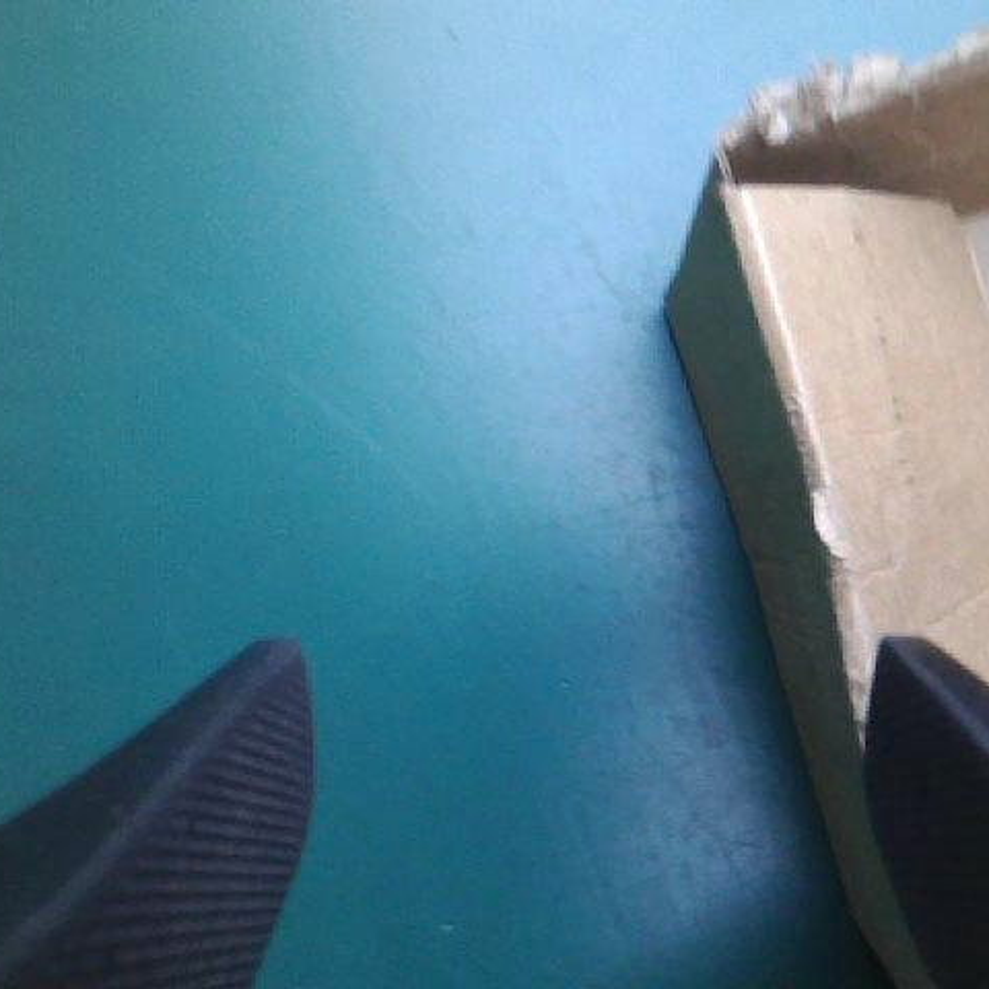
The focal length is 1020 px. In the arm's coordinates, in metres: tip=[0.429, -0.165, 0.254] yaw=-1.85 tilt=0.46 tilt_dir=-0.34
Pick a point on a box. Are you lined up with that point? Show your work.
Box: pixel (961, 308)
Spot straight below the gripper: (580, 611)
Offset right in the image ≈ 0.105 m
Offset up in the image ≈ 0.080 m
Image right, in the arm's axes = (cos(yaw), sin(yaw)) = (cos(-1.85), sin(-1.85)) = (-0.276, -0.961)
Image up, in the arm's axes = (-sin(yaw), cos(yaw)) = (0.961, -0.276)
Move = offset right * image right + offset up * image up = 0.105 * (-0.276, -0.961) + 0.080 * (0.961, -0.276) = (0.048, -0.123) m
Goal = tip + move = (0.429, -0.165) + (0.048, -0.123) = (0.477, -0.288) m
Distance to move = sqrt(0.048^2 + (-0.123)^2) = 0.132 m
Lined up (within 0.02 m)? 0.132 >= 0.02, so no
